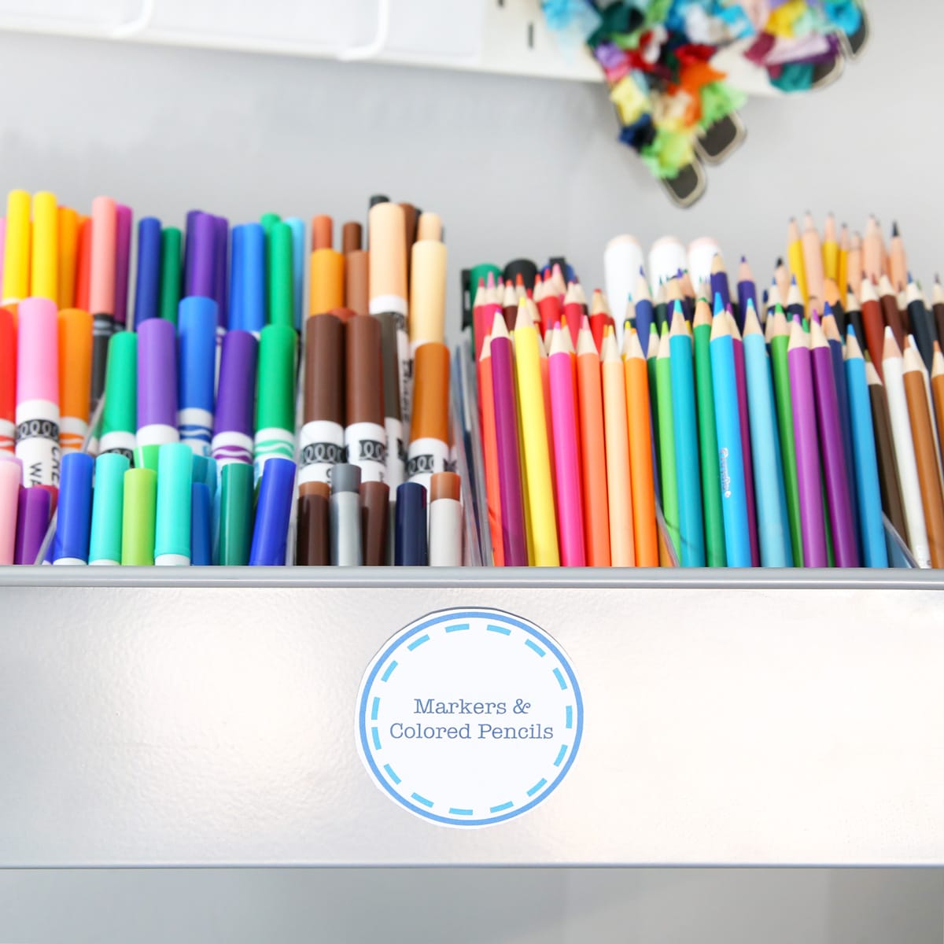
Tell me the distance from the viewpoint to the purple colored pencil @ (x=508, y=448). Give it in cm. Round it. 49
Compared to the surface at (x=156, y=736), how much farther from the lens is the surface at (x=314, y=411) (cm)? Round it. 10
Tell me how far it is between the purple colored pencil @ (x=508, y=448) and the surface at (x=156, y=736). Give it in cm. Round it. 14
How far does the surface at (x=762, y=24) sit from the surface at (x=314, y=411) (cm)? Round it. 30
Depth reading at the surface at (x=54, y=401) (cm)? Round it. 53
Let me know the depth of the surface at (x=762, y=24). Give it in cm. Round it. 68
